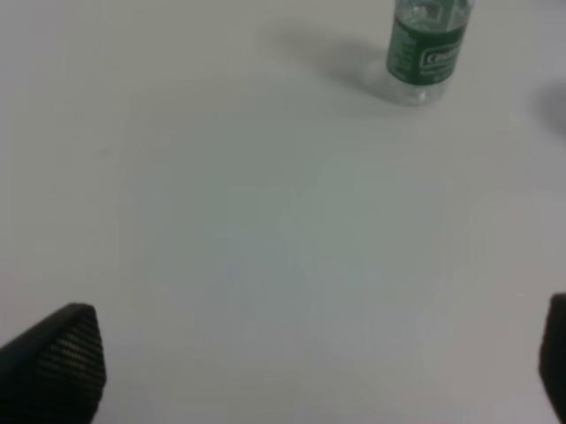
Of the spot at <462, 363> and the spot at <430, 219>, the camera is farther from the spot at <430, 219>.
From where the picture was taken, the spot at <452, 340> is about 0.339 m away.
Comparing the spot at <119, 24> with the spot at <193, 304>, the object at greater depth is the spot at <119, 24>.
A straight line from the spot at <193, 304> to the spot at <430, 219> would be 0.183 m long.
